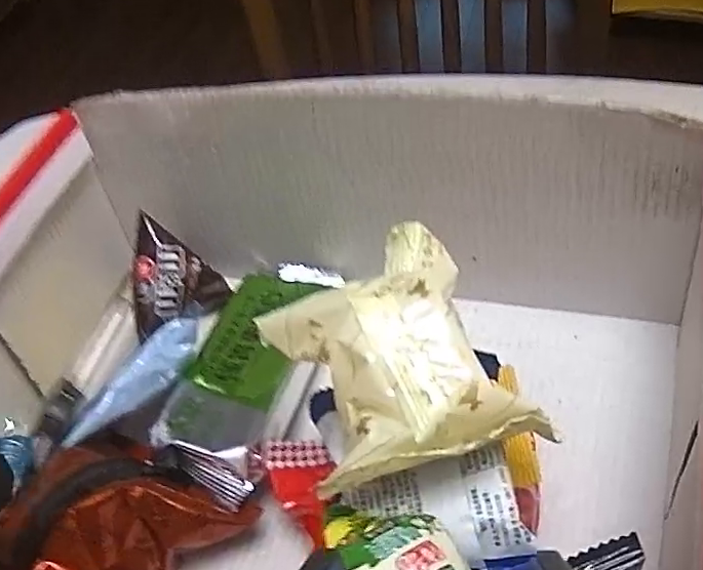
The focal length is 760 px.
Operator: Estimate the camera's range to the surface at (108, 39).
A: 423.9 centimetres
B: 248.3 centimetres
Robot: B: 248.3 centimetres
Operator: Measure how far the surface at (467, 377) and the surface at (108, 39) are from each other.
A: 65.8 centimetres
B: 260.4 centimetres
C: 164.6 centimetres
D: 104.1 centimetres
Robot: B: 260.4 centimetres
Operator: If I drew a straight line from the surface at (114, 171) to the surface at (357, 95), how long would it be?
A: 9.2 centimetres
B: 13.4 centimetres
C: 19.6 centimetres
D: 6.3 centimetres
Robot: B: 13.4 centimetres
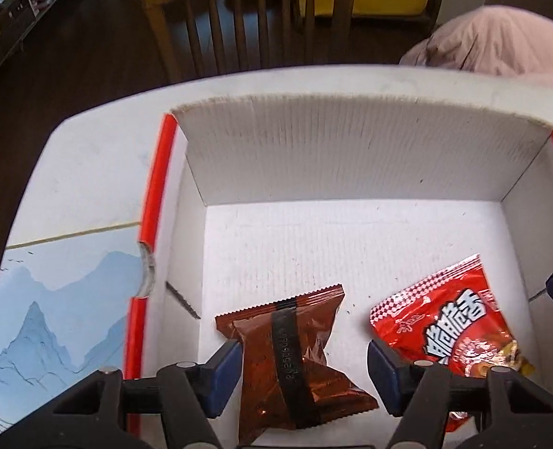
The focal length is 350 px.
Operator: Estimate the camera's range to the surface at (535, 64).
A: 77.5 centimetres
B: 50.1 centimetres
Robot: B: 50.1 centimetres
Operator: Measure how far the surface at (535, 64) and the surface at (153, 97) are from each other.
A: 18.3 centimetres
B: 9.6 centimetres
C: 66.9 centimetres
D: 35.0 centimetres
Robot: C: 66.9 centimetres
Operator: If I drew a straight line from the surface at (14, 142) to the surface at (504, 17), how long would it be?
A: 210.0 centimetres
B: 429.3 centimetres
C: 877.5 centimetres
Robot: A: 210.0 centimetres
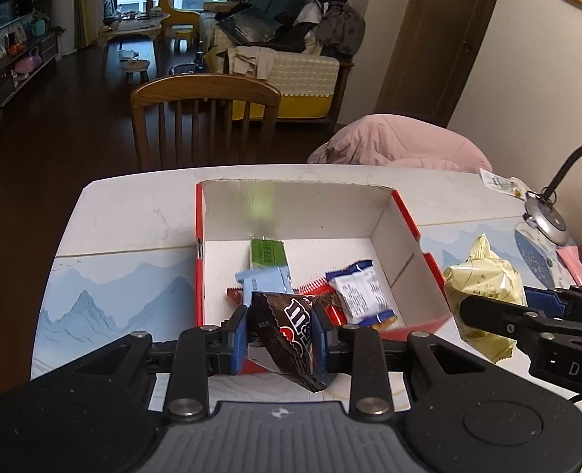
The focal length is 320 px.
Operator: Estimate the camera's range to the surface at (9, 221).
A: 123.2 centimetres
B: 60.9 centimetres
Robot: A: 123.2 centimetres
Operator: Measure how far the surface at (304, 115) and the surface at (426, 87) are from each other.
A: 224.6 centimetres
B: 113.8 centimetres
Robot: B: 113.8 centimetres
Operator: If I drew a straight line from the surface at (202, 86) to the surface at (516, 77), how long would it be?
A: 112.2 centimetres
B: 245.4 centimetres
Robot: A: 112.2 centimetres
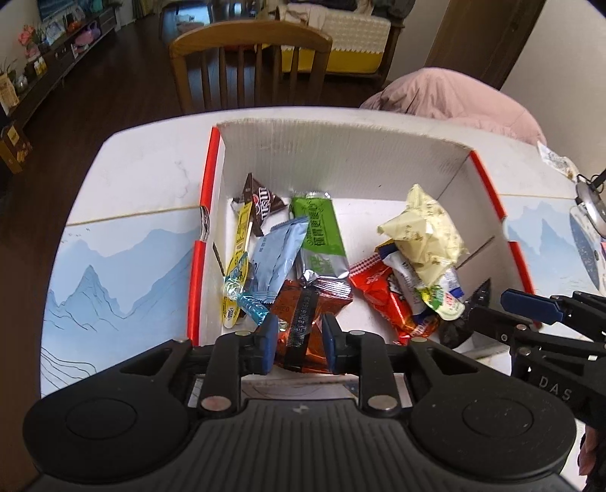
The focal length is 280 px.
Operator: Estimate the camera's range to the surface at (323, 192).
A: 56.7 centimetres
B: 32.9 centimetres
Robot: B: 32.9 centimetres
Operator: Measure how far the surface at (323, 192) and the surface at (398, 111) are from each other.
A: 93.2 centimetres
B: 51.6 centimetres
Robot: B: 51.6 centimetres
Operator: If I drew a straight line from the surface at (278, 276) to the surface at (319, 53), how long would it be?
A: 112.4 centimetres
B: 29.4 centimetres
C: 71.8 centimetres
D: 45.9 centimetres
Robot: C: 71.8 centimetres
